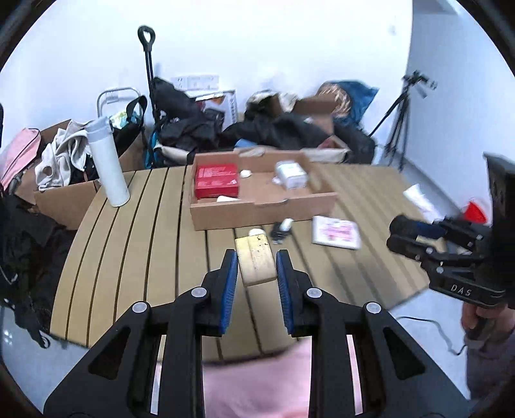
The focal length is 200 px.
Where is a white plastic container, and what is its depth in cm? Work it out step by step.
Position in the image: (291, 174)
Endpoints: (275, 172), (307, 178)
Size in the image = √((307 − 275)² + (178 − 172)²) = 33 px
True size ≈ 8.8 cm
Distance from the camera = focal length × true size / size in the image = 200 × 8.8 / 33 = 53.3 cm
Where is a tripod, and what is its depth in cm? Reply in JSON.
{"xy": [399, 122], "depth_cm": 95.5}
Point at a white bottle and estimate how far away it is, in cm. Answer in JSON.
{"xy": [106, 166], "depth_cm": 34.7}
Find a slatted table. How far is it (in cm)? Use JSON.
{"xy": [135, 231], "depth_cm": 36.9}
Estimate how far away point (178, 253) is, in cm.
34.5
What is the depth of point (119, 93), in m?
0.75
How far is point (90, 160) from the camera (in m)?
0.49
